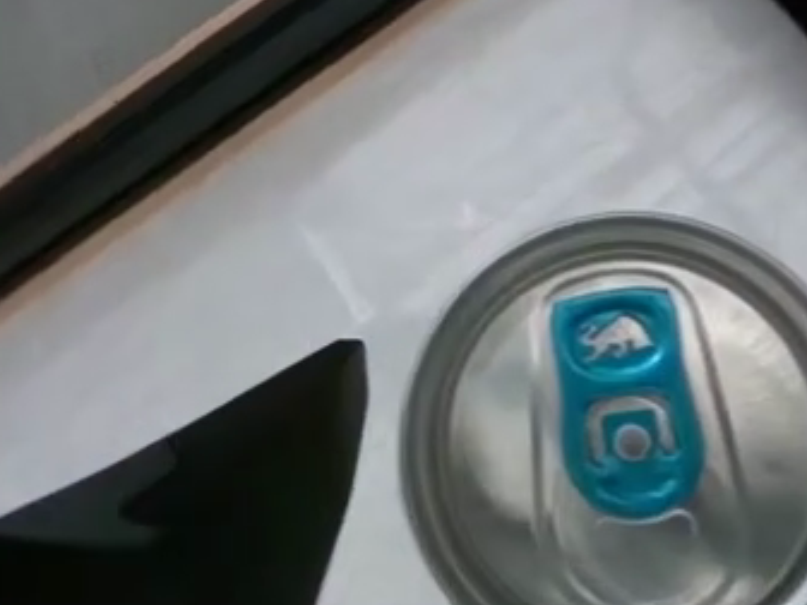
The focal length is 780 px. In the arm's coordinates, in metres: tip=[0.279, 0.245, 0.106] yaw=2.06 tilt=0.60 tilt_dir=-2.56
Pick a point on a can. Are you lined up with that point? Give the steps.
Can: at (635, 430)
Going straight down, the gripper lands at: (580, 371)
Offset right in the image ≈ 0.006 m
Offset up in the image ≈ -0.009 m
Image right, in the arm's axes = (cos(yaw), sin(yaw)) = (cos(2.06), sin(2.06)) = (-0.470, 0.883)
Image up, in the arm's axes = (-sin(yaw), cos(yaw)) = (-0.883, -0.470)
Move = offset right × image right + offset up × image up = 0.006 × (-0.470, 0.883) + (-0.009) × (-0.883, -0.470) = (0.005, 0.010) m
Goal = tip + move = (0.279, 0.245) + (0.005, 0.010) = (0.284, 0.255) m
Distance to move = √(0.005² + 0.010²) = 0.011 m
Lined up (within 0.02 m)? 0.011 < 0.02, so yes
